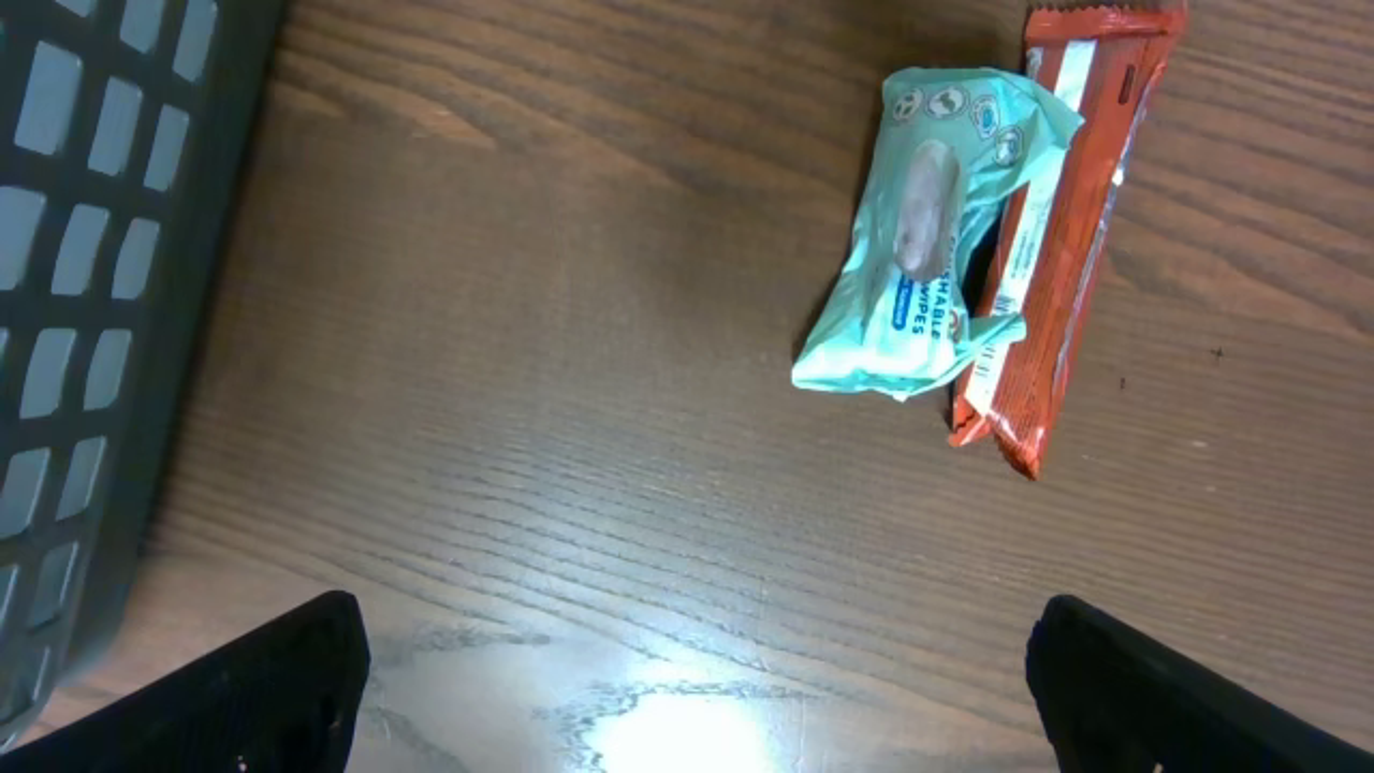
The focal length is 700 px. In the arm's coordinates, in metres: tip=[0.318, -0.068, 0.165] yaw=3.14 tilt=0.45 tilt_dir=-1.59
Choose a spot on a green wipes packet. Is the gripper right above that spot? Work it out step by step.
Green wipes packet: pixel (975, 132)
Where the gripper would land: (684, 471)
Gap right in the picture ≈ 0.093 m
Gap up in the picture ≈ 0.116 m
Picture right, in the arm's axes = (cos(yaw), sin(yaw)) = (cos(3.14), sin(3.14)) = (-1.000, 0.002)
Picture up, in the arm's axes = (-sin(yaw), cos(yaw)) = (-0.002, -1.000)
Move = gap right × picture right + gap up × picture up = 0.093 × (-1.000, 0.002) + 0.116 × (-0.002, -1.000) = (-0.093, -0.116) m
Goal = tip + move = (0.318, -0.068) + (-0.093, -0.116) = (0.225, -0.184) m
Distance to move = √((-0.093)² + (-0.116)²) = 0.149 m
Lined up (within 0.02 m)? 0.149 ≥ 0.02, so no
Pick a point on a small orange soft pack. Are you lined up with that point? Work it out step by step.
Small orange soft pack: pixel (1100, 46)
Where the gripper would land: (684, 471)
Gap right in the picture ≈ 0.140 m
Gap up in the picture ≈ 0.149 m
Picture right, in the arm's axes = (cos(yaw), sin(yaw)) = (cos(3.14), sin(3.14)) = (-1.000, 0.002)
Picture up, in the arm's axes = (-sin(yaw), cos(yaw)) = (-0.002, -1.000)
Move = gap right × picture right + gap up × picture up = 0.140 × (-1.000, 0.002) + 0.149 × (-0.002, -1.000) = (-0.140, -0.149) m
Goal = tip + move = (0.318, -0.068) + (-0.140, -0.149) = (0.178, -0.217) m
Distance to move = √((-0.140)² + (-0.149)²) = 0.204 m
Lined up (within 0.02 m)? 0.204 ≥ 0.02, so no
